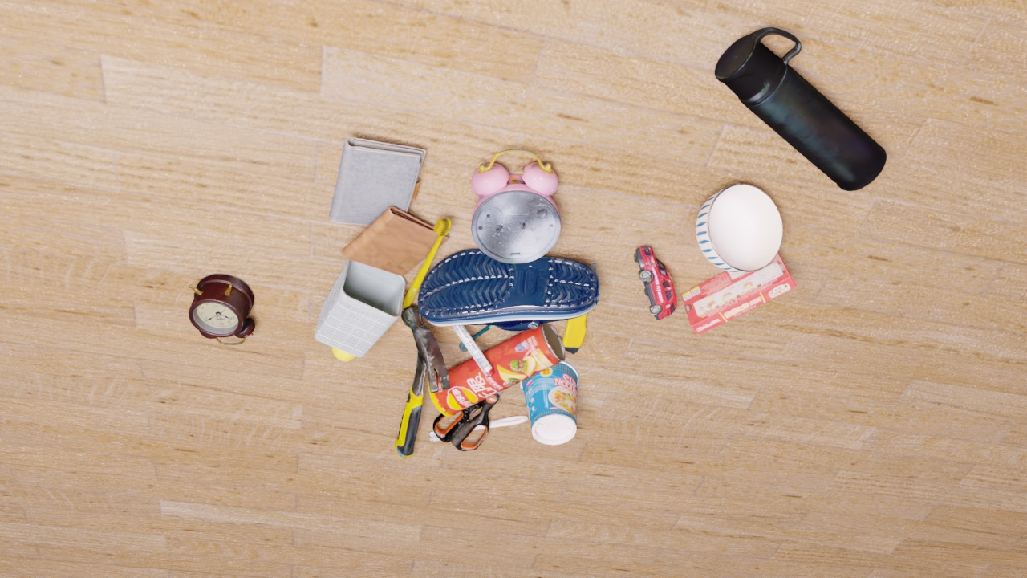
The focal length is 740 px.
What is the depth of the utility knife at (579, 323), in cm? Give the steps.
Edges: (592, 264), (569, 352)
Real span parallel to the image plane ≈ 13.8 cm
Span in the image = √((592 - 569)² + (352 - 264)²) = 91 px
Depth = focal length × real span / span in the image = 740 × 13.8 / 91 = 112.2 cm
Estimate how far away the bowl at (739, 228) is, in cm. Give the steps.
Edges: (738, 183), (738, 272)
Real span parallel to the image plane ≈ 11.7 cm
Span in the image = 272 - 183 = 89 px
Depth = focal length × real span / span in the image = 740 × 11.7 / 89 = 97.3 cm
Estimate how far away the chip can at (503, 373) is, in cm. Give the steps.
Edges: (432, 401), (560, 337)
Real span parallel to the image plane ≈ 22.2 cm
Span in the image = √((560 - 432)² + (401 - 337)²) = 143 px
Depth = focal length × real span / span in the image = 740 × 22.2 / 143 = 114.9 cm
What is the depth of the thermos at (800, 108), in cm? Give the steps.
Edges: (737, 39), (878, 175)
Real span parallel to the image plane ≈ 23.4 cm
Span in the image = √((878 - 737)² + (175 - 39)²) = 196 px
Depth = focal length × real span / span in the image = 740 × 23.4 / 196 = 88.3 cm
